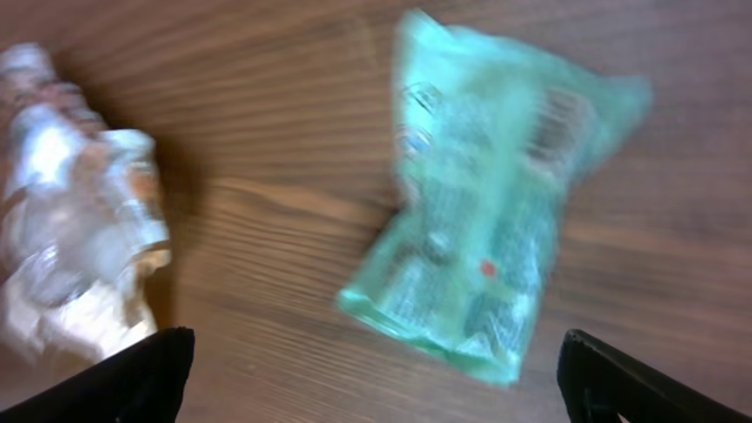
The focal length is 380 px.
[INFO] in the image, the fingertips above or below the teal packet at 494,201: below
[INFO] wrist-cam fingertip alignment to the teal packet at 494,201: right 49mm, then up 10mm
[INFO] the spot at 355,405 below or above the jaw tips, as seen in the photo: below
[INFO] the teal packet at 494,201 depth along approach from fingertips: 71mm
